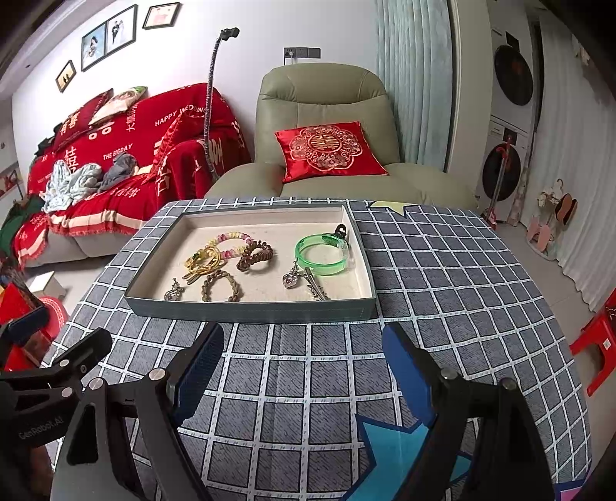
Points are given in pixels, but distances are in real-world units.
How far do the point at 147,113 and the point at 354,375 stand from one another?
1.817m

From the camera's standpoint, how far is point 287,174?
0.907 meters

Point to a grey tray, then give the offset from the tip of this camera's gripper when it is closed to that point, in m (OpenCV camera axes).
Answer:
[250, 310], offset (-0.052, 0.011, 0.100)

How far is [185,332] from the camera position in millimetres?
233

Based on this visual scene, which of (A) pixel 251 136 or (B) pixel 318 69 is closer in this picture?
(B) pixel 318 69

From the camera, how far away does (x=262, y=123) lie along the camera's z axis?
1090 millimetres

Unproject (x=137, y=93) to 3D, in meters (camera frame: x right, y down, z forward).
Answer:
(-1.228, -1.268, 1.094)

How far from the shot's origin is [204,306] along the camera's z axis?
224mm

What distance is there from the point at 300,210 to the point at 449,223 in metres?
0.304

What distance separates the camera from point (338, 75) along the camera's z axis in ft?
3.218

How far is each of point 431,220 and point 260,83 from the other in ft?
5.178

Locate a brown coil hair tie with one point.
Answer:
(256, 256)

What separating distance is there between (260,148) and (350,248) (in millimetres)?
1020

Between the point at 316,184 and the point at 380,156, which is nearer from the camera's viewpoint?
the point at 316,184

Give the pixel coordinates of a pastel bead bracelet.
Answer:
(231, 239)

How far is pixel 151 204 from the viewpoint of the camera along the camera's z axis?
0.876m

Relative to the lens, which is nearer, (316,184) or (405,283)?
(405,283)

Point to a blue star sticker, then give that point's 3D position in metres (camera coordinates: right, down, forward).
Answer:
[393,455], at (0.073, 0.153, 0.132)

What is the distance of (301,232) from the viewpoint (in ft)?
1.236

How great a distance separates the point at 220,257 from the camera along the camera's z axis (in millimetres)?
311

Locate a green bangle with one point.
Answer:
(322, 254)

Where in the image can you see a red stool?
(598,333)

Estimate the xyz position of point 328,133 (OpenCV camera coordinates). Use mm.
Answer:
(119, -575, 933)
